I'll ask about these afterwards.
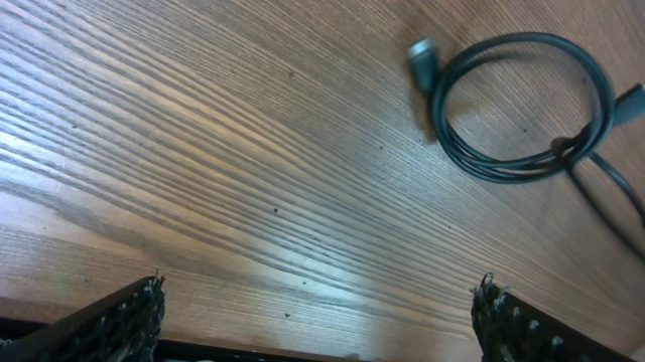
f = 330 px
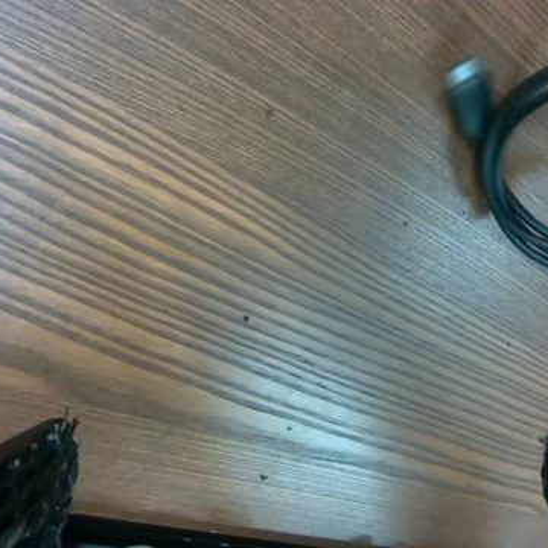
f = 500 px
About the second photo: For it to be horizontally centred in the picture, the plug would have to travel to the left.
